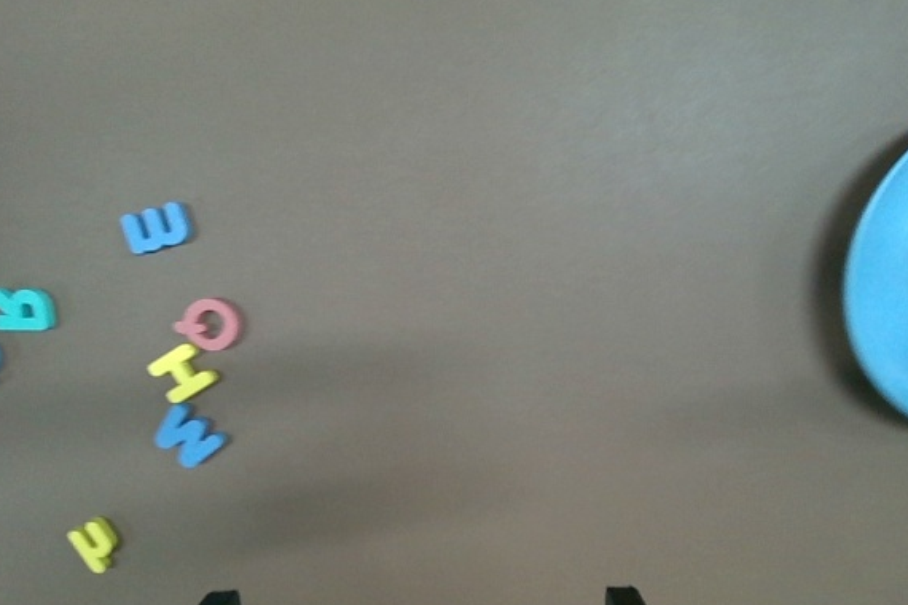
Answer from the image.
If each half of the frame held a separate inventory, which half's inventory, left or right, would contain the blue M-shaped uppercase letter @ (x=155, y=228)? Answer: left
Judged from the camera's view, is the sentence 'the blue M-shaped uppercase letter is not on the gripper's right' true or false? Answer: true
